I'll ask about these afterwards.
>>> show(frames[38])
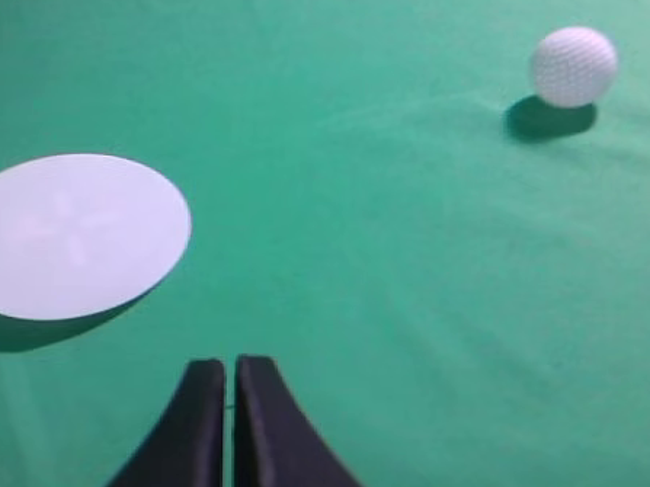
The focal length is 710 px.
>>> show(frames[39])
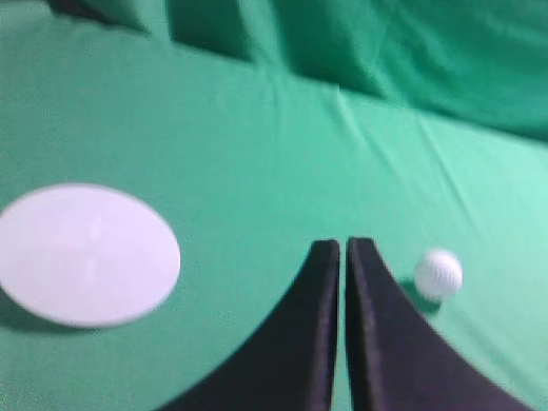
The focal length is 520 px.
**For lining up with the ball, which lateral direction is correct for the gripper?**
right

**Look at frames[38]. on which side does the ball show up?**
right

